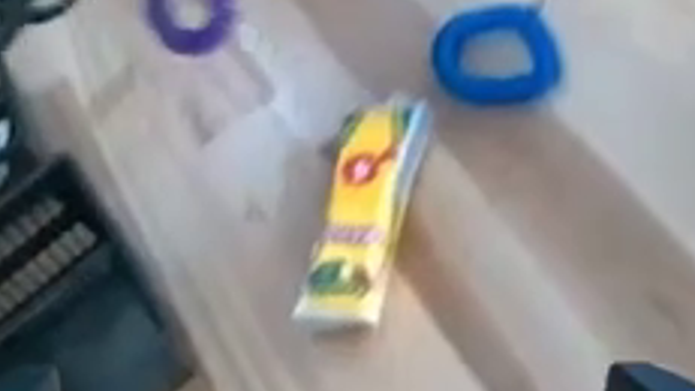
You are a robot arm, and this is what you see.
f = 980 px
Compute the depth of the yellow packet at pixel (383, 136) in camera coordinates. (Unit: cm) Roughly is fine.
approx. 39 centimetres
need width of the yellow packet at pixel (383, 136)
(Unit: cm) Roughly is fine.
approx. 3 centimetres
